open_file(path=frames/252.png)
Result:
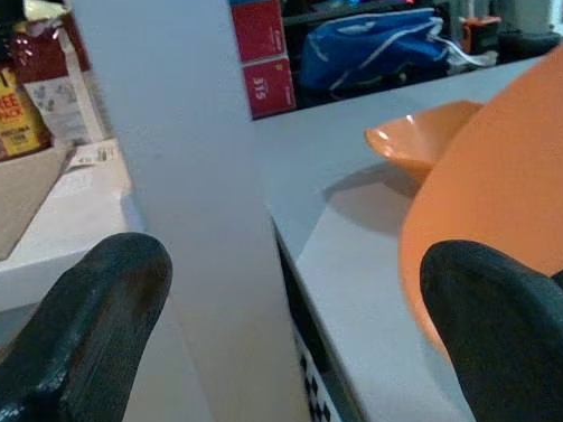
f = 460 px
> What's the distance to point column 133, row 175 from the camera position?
324 millimetres
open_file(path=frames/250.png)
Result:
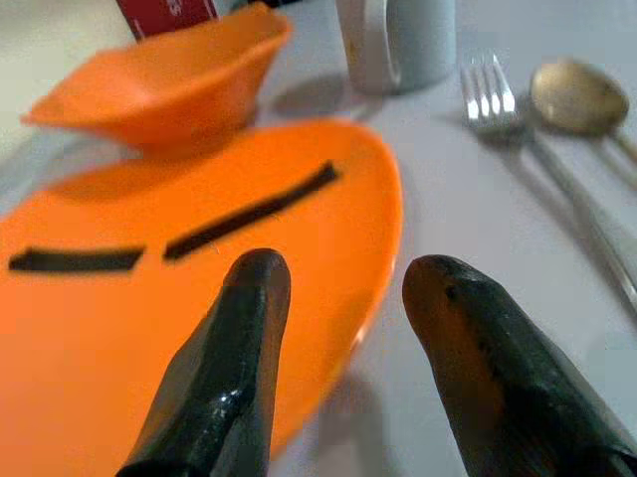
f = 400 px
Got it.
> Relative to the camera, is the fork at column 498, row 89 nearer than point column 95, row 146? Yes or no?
Yes
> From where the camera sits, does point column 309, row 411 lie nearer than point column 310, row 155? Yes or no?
Yes
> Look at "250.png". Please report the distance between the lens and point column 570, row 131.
197 millimetres
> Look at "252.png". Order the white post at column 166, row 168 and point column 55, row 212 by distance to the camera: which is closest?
The white post at column 166, row 168
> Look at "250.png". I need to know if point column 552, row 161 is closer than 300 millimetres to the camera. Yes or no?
Yes
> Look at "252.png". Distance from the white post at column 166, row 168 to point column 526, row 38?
969 millimetres
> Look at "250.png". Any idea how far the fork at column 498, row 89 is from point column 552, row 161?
83 millimetres
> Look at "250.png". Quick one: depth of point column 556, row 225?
155 millimetres
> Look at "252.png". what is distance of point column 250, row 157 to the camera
335 millimetres
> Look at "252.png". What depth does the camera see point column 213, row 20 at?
291 millimetres
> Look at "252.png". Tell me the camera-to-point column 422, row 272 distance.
106 millimetres
